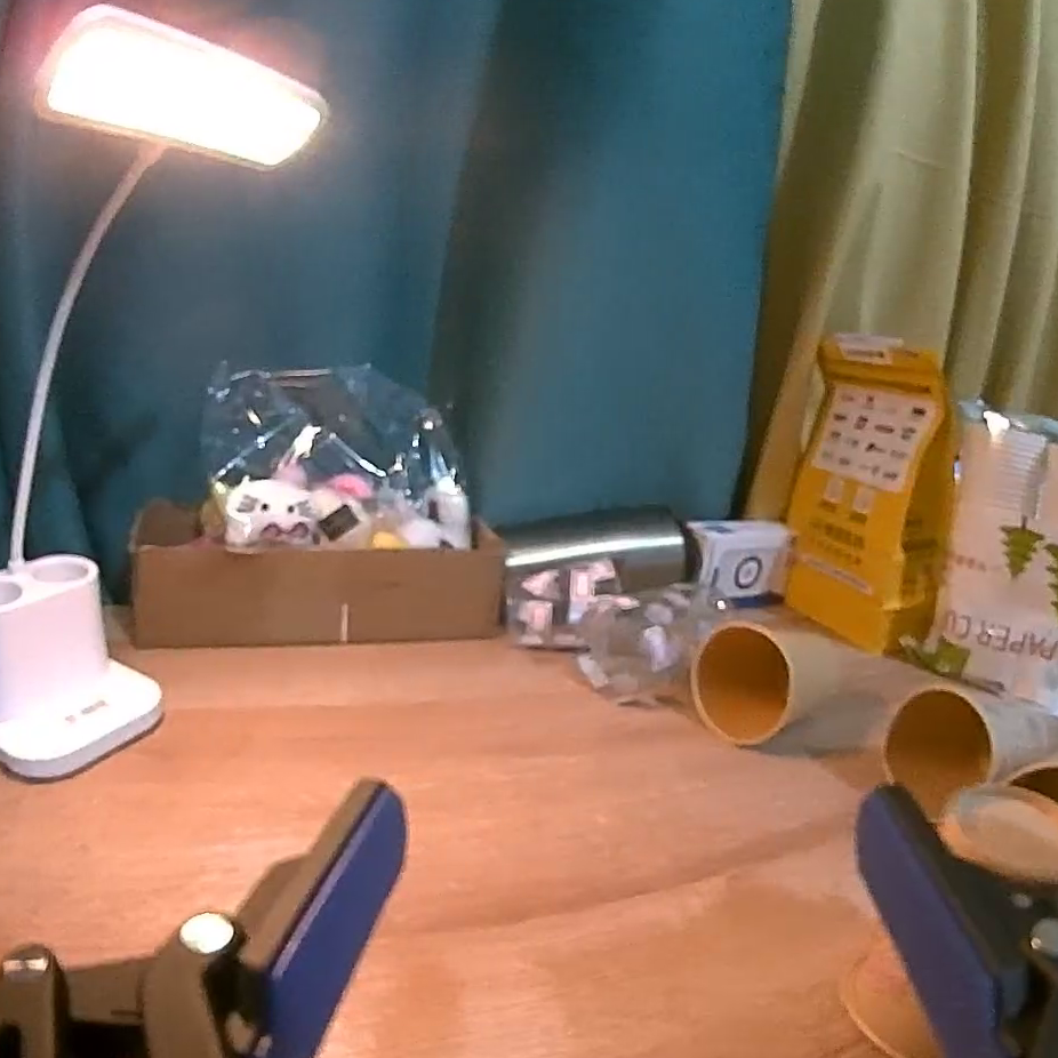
Checking: how far is the desk lamp located at (x=48, y=702) from my camera right now?

Approx. 25.6 cm

How wide does the hand have to open to take the paper cup located at (x=759, y=681)?

Approx. 8.6 cm

